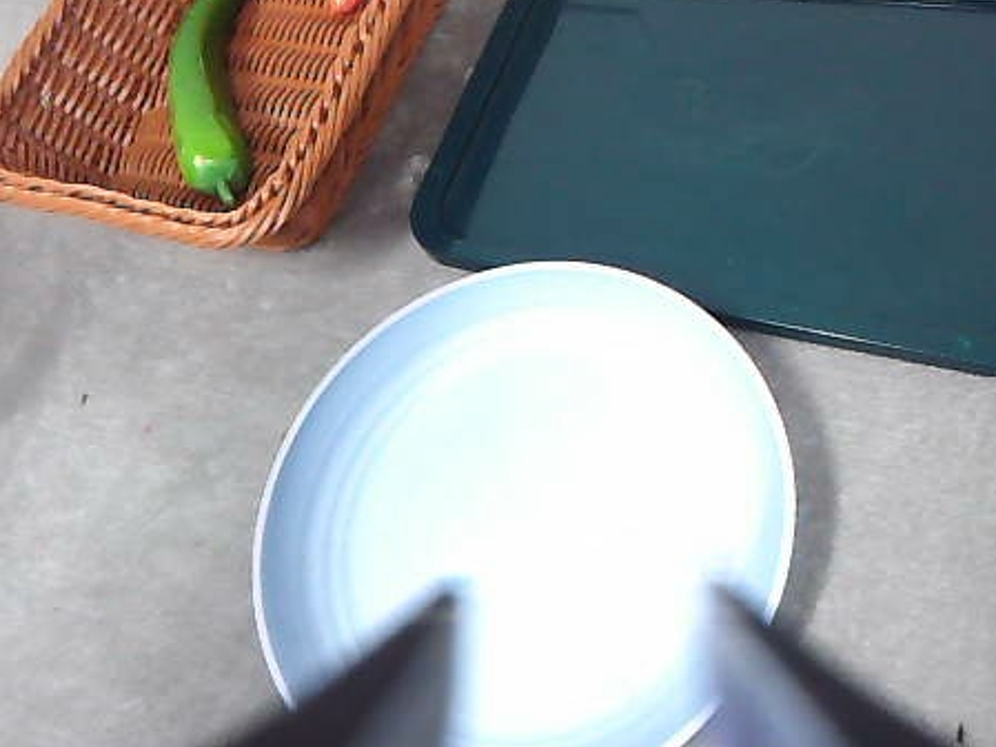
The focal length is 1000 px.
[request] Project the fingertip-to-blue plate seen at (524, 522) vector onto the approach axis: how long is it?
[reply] 22 centimeters
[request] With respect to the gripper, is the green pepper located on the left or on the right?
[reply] left
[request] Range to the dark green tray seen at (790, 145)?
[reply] 40 centimeters
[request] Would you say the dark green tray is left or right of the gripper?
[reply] right
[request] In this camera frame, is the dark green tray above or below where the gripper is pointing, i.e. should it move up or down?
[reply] up
